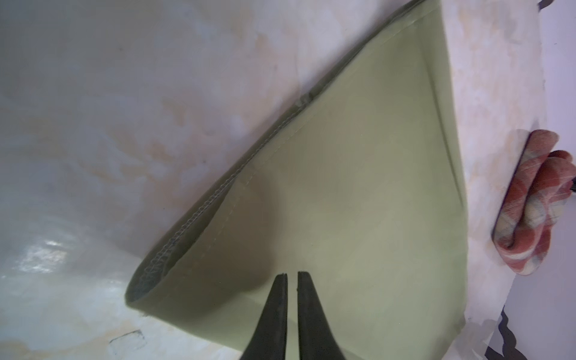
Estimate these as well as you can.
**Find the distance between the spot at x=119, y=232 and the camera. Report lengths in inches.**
That's 3.4 inches.

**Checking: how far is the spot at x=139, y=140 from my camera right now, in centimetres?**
About 8.4 centimetres from the camera.

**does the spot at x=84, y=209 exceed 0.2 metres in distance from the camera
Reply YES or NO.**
NO.

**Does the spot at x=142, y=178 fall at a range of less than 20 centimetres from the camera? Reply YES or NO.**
YES.

